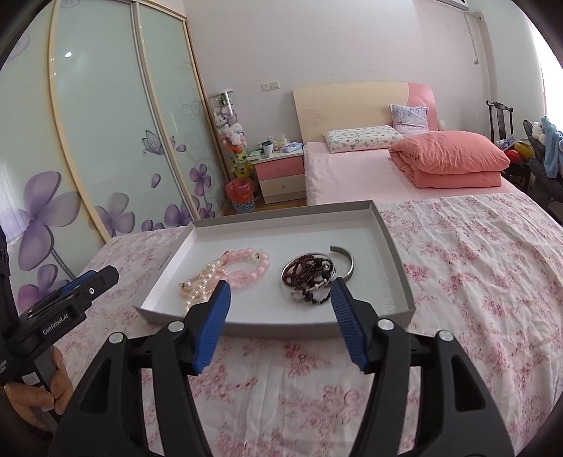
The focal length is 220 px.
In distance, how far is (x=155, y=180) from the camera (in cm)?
121.4

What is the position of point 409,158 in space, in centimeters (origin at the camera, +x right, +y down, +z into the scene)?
(75.5, -41.0, 107.1)

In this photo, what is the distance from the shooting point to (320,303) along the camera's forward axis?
0.22m

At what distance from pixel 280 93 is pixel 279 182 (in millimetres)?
883

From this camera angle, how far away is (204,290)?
269mm

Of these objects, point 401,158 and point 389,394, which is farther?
point 401,158

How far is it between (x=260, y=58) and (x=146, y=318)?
2.21 m

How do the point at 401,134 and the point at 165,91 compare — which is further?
the point at 401,134

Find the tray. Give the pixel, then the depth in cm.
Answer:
(390, 246), 23.4 cm

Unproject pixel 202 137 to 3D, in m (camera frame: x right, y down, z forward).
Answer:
(-0.727, -0.844, 1.814)

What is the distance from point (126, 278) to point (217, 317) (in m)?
0.37

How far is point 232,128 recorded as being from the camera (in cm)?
183.7

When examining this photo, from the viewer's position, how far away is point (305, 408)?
0.13 metres

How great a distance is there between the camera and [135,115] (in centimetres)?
99.7

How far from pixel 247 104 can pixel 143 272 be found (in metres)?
2.01

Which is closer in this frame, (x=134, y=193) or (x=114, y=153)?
(x=114, y=153)

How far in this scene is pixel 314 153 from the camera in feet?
5.55

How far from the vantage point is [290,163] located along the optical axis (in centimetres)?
182.8
